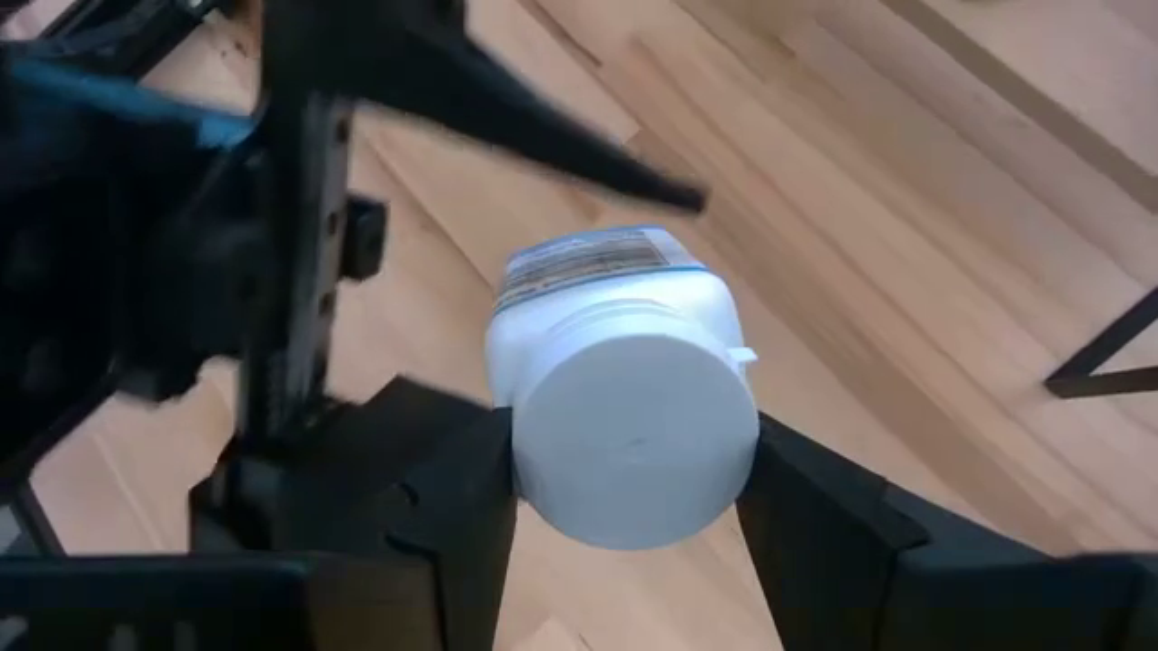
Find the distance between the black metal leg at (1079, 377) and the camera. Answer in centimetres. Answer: 27.3 centimetres.
